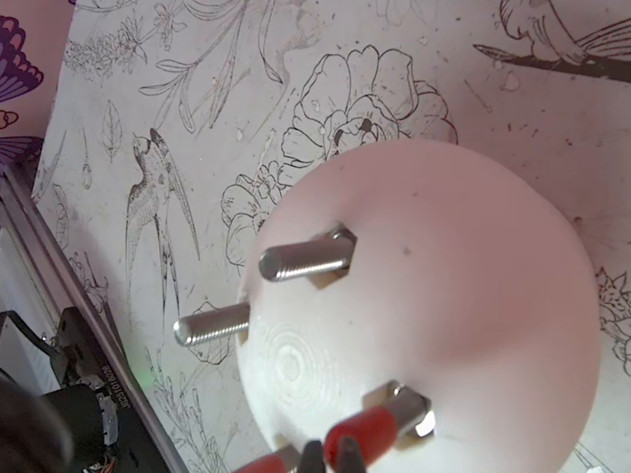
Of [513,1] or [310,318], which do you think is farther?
[513,1]

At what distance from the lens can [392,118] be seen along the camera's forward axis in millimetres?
242

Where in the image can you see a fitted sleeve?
(363, 433)

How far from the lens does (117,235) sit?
425mm

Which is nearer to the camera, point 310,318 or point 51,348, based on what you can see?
point 310,318

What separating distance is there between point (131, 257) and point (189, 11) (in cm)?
18.9

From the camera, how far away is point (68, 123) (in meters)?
0.477

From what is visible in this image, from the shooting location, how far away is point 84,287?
1.546ft

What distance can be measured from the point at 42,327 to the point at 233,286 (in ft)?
1.016

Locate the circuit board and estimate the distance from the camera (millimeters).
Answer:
(111,425), 414 millimeters

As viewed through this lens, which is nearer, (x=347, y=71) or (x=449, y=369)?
(x=449, y=369)

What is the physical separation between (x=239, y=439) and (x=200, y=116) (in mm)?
204

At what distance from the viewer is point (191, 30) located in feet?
1.122

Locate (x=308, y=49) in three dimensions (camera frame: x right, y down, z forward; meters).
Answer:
(-0.004, -0.100, 0.273)

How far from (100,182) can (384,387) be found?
15.34 inches

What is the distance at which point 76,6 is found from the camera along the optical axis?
45.0 cm

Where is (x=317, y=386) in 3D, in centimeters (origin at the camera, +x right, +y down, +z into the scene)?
(0.1, 3.4, 12.7)

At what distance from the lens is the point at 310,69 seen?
27.3 cm

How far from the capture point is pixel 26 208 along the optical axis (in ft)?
1.793
